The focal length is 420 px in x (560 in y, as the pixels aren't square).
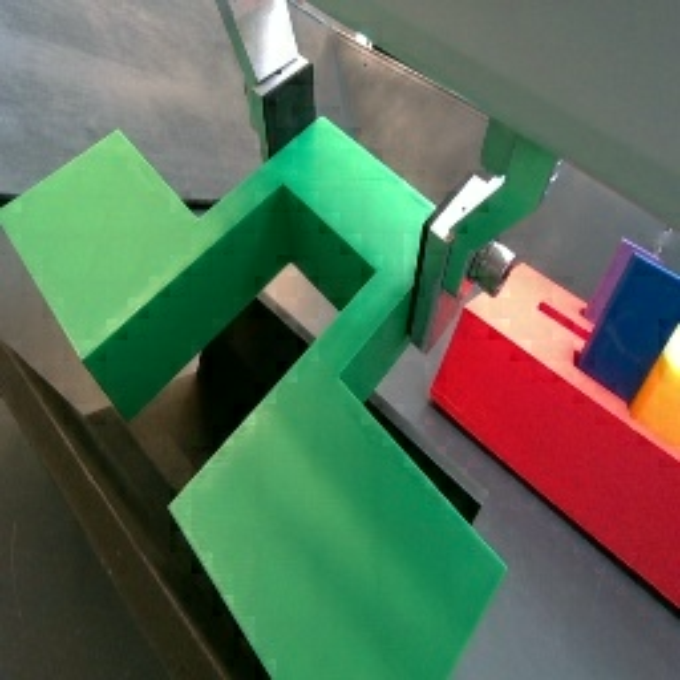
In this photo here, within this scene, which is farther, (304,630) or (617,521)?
(617,521)

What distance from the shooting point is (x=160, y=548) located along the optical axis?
109 mm

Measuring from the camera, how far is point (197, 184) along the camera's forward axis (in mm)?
341

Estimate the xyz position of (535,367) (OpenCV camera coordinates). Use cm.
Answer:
(11.1, 1.2, 22.7)

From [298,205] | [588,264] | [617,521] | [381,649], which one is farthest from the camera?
[588,264]

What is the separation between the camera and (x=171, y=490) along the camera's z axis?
13.9cm

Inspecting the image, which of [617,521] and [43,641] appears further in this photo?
[617,521]

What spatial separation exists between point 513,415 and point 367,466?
0.169 metres

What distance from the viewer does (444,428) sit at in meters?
0.252

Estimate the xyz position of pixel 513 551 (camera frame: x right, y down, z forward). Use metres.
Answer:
(0.087, 0.076, 0.197)

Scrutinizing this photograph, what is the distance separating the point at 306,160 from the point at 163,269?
2.22 inches

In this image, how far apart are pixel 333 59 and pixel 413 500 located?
58.3 centimetres

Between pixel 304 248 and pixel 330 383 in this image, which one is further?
pixel 304 248

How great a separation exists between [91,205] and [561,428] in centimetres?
23.4

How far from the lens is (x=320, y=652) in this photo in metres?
0.082

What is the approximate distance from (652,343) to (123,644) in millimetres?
264

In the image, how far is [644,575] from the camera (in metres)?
0.214

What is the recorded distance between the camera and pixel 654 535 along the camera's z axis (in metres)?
0.208

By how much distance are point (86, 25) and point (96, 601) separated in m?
0.299

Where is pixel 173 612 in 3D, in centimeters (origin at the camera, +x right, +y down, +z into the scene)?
(-3.1, 4.0, 8.1)

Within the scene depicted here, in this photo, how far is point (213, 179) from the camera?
0.356 metres

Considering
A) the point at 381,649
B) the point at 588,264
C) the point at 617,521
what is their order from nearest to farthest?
the point at 381,649, the point at 617,521, the point at 588,264

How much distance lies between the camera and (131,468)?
5.47 inches
